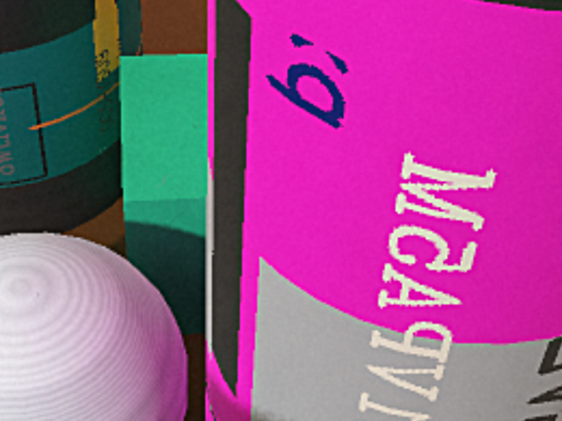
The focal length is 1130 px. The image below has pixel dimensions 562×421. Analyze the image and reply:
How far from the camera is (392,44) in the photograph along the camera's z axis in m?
0.083

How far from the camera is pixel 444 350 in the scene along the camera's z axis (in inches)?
4.20

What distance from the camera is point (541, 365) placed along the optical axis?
0.360 feet

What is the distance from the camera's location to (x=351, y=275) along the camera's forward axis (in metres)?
0.103

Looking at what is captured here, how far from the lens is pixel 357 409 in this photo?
0.117m

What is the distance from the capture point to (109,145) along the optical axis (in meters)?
0.203

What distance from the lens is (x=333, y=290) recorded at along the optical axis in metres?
0.106
